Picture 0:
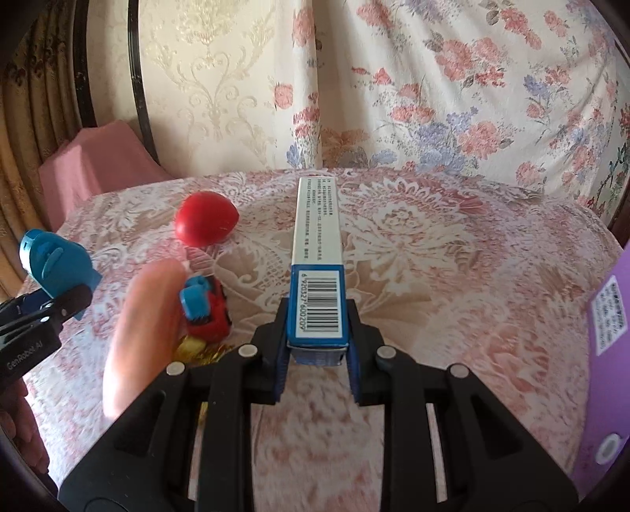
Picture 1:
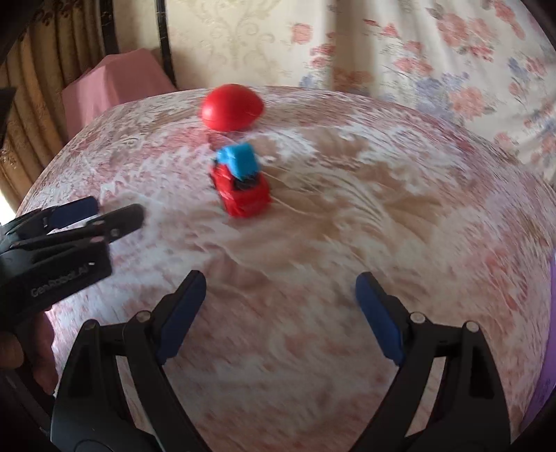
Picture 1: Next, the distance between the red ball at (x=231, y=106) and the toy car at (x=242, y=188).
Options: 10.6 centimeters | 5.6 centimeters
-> 10.6 centimeters
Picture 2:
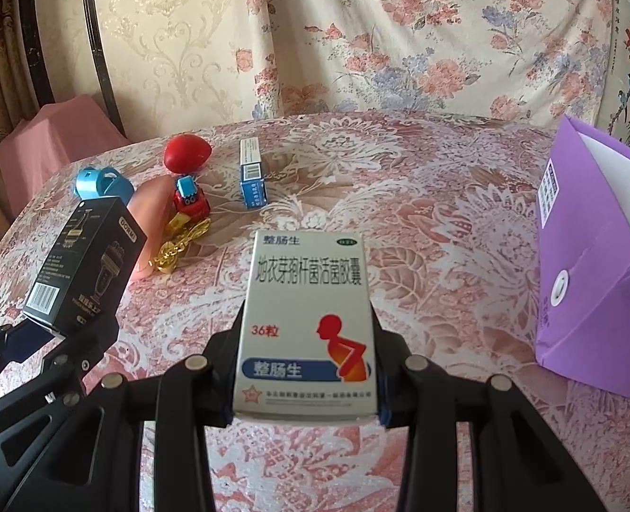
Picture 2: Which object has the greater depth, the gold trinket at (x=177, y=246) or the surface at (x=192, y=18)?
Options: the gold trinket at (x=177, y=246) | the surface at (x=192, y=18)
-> the surface at (x=192, y=18)
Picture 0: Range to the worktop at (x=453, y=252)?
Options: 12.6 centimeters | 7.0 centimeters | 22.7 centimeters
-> 22.7 centimeters
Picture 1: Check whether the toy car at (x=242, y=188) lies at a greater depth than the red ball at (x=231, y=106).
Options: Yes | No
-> No
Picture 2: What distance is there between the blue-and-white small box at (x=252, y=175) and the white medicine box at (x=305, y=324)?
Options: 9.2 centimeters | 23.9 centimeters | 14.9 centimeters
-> 23.9 centimeters
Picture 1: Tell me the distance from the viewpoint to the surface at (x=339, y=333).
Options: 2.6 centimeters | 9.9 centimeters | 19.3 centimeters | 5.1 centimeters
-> 9.9 centimeters
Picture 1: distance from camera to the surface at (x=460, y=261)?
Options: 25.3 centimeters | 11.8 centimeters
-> 11.8 centimeters
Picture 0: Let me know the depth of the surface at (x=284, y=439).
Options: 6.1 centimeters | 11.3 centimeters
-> 11.3 centimeters
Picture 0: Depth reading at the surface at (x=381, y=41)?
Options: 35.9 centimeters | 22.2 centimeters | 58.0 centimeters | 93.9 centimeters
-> 35.9 centimeters
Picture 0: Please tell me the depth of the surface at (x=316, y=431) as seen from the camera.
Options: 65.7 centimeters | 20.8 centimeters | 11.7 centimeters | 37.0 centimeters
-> 11.7 centimeters
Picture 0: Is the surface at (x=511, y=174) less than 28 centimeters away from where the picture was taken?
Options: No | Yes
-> No
